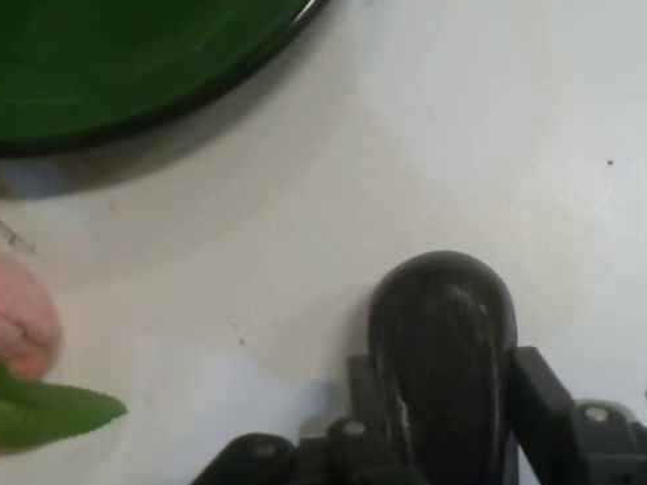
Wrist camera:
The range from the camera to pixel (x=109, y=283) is 0.24m.
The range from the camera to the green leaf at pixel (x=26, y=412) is 0.21m.
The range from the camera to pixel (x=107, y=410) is 0.23m.
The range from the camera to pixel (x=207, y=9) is 0.24m.
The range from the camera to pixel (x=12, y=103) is 0.23m.
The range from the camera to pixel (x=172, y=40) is 0.24m.
